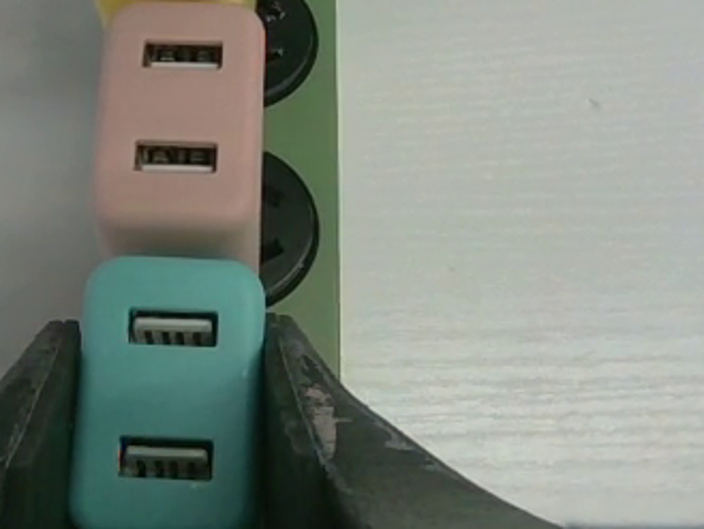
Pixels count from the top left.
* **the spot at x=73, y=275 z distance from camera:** 209 millimetres
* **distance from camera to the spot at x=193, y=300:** 127 millimetres
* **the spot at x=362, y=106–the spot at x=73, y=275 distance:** 83 millimetres
